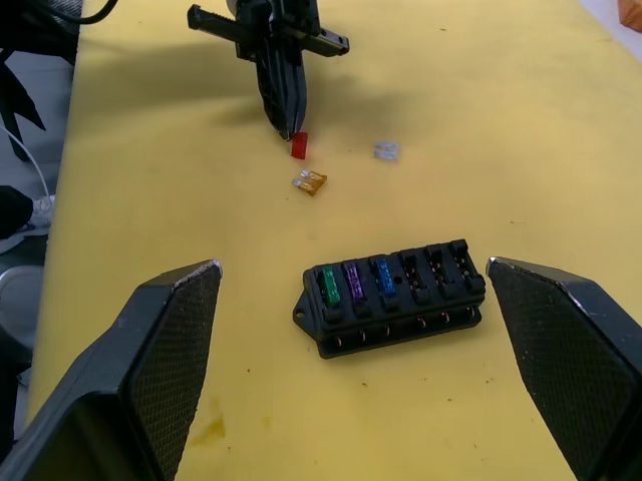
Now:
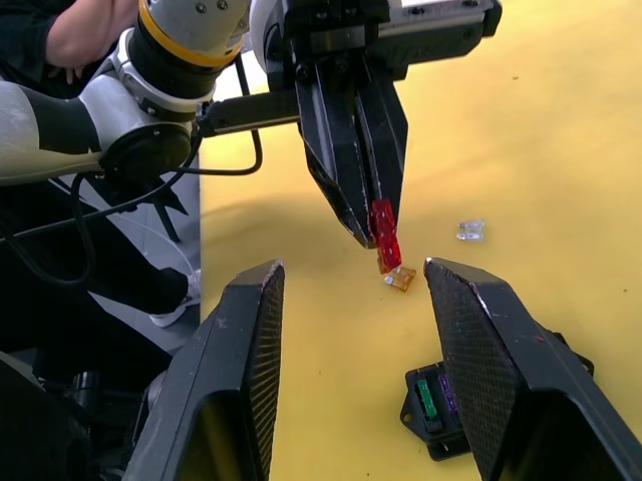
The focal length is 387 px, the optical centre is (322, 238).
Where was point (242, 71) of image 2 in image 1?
out of view
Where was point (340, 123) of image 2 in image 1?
moved
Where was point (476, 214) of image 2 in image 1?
[393, 137]
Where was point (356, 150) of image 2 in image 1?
moved
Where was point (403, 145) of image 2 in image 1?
moved
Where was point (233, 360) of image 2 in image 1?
on the gripper
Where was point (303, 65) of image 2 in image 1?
moved
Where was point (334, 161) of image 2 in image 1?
moved
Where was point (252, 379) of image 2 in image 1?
on the gripper
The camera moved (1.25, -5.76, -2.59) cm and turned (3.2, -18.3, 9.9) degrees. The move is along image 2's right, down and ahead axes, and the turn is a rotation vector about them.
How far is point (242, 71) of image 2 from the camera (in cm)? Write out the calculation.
Same point in image 1: out of view, so can't triangulate
Depth ≈ 27.7 cm
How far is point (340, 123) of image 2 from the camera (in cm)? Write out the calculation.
Same point in image 1: it moved, so can't triangulate
Depth ≈ 12.9 cm
